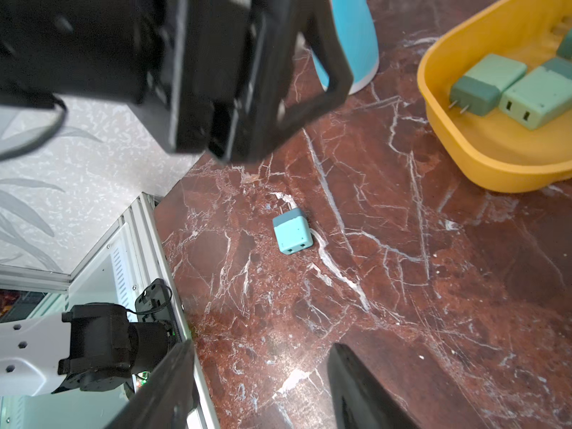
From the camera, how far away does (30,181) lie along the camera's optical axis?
1.268ft

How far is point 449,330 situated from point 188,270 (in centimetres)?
35.0

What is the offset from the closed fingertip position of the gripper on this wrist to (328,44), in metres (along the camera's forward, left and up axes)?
(0.014, -0.028, 0.120)

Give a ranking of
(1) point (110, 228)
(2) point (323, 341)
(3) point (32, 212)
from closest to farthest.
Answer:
(2) point (323, 341), (3) point (32, 212), (1) point (110, 228)

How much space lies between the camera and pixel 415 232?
0.277 meters

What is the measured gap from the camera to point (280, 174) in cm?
37.6

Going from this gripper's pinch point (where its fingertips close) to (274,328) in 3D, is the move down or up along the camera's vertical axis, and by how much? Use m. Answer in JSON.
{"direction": "down", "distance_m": 0.082}

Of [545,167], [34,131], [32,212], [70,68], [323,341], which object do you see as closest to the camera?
[70,68]

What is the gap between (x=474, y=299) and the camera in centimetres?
24.1

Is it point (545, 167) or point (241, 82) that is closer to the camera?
point (241, 82)

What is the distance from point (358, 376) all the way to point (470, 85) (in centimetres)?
31.1

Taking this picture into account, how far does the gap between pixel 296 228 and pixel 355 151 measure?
127 mm

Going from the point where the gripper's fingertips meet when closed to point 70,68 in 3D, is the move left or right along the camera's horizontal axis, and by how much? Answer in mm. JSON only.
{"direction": "left", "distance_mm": 57}

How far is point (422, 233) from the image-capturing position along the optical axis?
274 mm

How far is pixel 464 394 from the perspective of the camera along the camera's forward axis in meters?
0.222

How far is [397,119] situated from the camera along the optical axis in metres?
0.327

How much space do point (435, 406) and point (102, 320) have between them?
34.9cm

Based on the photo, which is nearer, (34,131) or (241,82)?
(241,82)

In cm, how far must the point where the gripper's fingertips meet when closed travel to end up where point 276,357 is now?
22.5

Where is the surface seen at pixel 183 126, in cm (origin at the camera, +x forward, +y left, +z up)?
(7.6, 3.4, 2.7)

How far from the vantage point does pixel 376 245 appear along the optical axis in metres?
0.288

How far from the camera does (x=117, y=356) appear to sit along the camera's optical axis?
25.3cm

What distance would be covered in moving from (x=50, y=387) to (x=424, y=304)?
0.376 metres

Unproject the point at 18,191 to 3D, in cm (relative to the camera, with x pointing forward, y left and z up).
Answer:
(38.4, 48.6, 4.0)

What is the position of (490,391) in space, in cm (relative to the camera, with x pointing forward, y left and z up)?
(21.8, -16.5, -13.5)

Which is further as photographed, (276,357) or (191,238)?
(191,238)

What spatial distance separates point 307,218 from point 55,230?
537 millimetres
